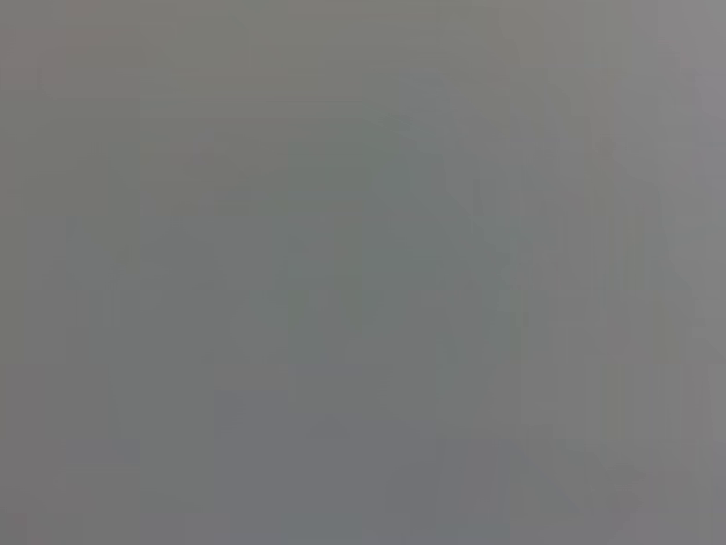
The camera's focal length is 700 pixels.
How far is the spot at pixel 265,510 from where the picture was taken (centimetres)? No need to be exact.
Depth: 28cm.
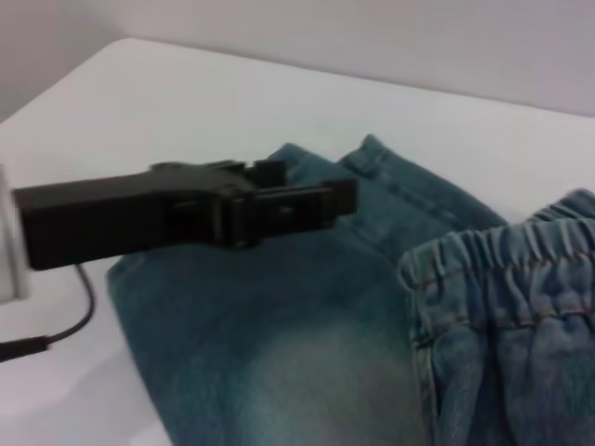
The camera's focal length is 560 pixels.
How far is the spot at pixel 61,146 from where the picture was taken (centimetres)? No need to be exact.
Depth: 52cm.
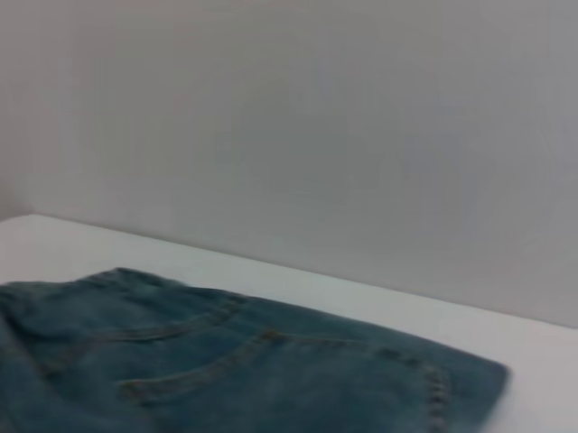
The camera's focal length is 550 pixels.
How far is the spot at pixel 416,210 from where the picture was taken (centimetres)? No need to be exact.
Depth: 38cm.
